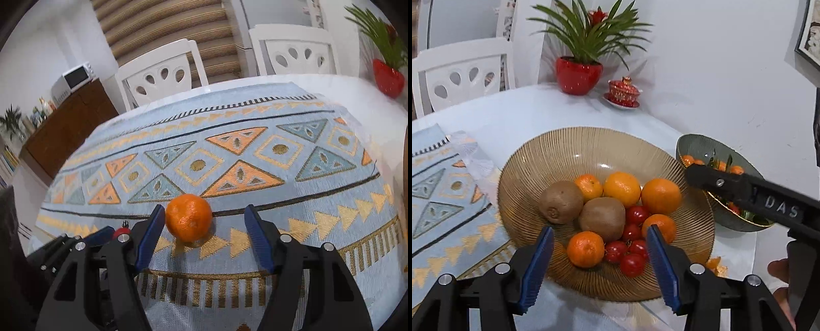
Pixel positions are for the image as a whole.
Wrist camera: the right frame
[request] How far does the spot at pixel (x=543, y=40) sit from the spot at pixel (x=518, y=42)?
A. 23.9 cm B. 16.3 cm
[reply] B. 16.3 cm
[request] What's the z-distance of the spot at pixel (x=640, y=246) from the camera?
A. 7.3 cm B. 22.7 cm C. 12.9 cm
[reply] B. 22.7 cm
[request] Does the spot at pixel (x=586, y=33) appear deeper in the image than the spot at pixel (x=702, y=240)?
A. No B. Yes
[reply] B. Yes
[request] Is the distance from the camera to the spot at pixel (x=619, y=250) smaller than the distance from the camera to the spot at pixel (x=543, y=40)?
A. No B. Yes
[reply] B. Yes
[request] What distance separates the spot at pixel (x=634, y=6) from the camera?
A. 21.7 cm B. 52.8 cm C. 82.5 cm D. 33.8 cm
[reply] B. 52.8 cm
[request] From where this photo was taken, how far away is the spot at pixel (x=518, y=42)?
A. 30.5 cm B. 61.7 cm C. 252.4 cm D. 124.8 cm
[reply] B. 61.7 cm
